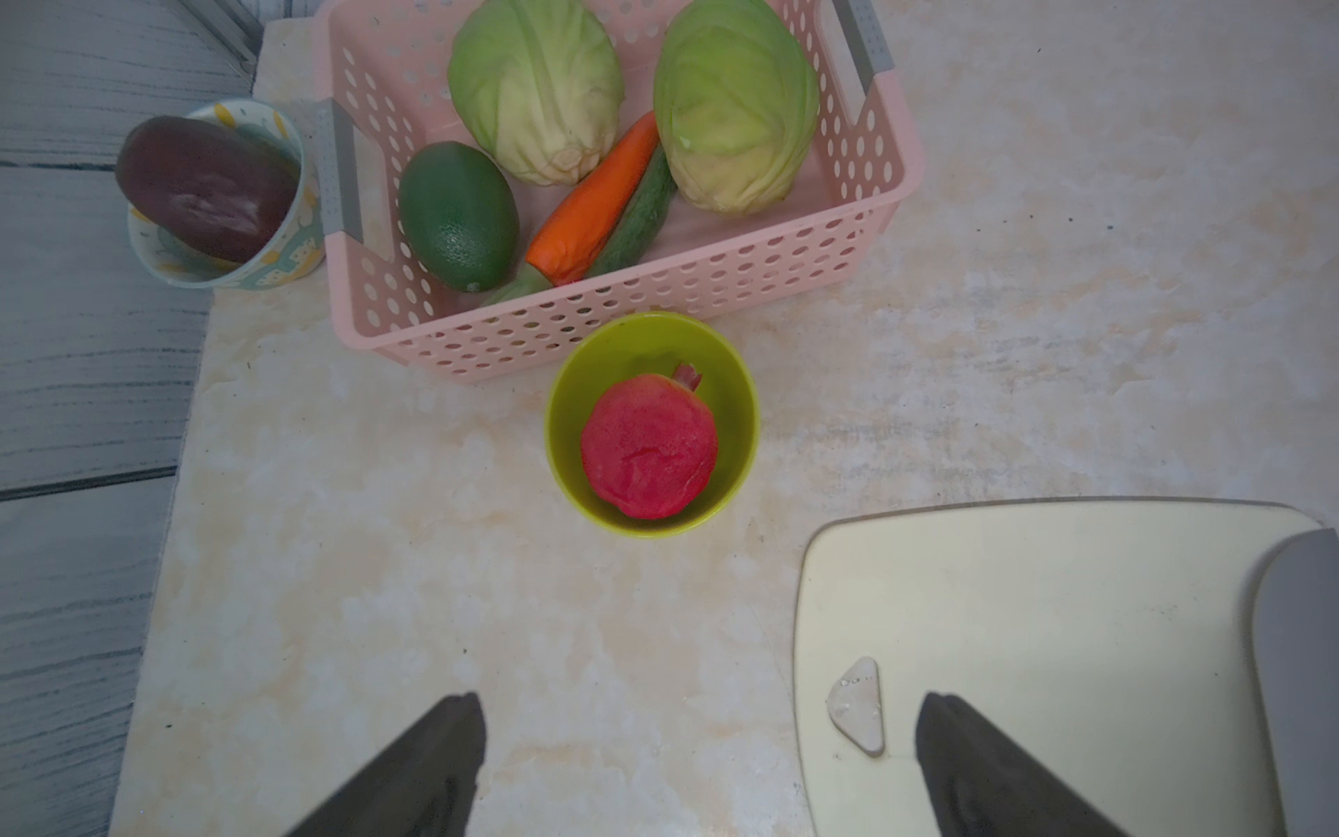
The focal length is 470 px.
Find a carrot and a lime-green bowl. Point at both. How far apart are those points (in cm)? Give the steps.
Carrot: pixel (569, 239), depth ~ 28.0 cm
Lime-green bowl: pixel (653, 341), depth ~ 26.0 cm
Difference across the image ~ 8.0 cm
Depth difference = 28.0 - 26.0 = 2.0 cm
Total distance = sqrt(difference across the image**2 + depth difference**2) = sqrt(8.0**2 + 2.0**2) = 8.2 cm
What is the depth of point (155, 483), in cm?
32.1
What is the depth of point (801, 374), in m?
0.283
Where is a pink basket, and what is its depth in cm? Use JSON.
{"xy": [718, 266], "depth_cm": 23.7}
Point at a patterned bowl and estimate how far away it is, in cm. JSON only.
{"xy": [286, 259], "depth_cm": 29.3}
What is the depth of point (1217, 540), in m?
0.246
